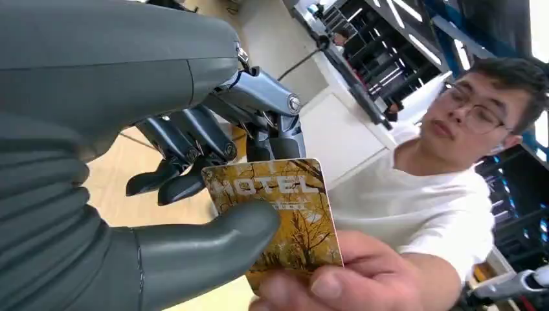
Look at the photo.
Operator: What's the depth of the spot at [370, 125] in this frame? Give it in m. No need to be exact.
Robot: 0.71
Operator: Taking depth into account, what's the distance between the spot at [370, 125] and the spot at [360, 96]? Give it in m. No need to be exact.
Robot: 0.09
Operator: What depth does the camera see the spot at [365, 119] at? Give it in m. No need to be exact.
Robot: 0.70
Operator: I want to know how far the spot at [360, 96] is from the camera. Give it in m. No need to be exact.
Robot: 0.65
